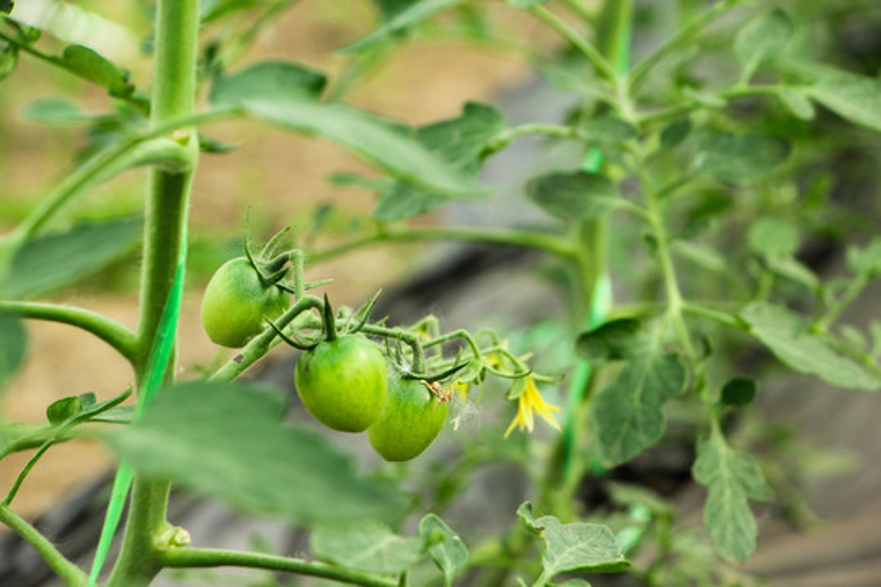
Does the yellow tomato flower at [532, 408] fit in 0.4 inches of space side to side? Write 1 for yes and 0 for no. 0
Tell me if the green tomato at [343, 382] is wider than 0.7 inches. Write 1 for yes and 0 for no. 1
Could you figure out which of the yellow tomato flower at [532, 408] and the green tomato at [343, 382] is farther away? The yellow tomato flower
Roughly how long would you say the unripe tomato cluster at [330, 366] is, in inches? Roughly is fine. 5 inches
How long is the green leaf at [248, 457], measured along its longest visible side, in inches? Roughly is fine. 4 inches
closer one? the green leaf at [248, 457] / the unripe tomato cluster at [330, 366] The green leaf
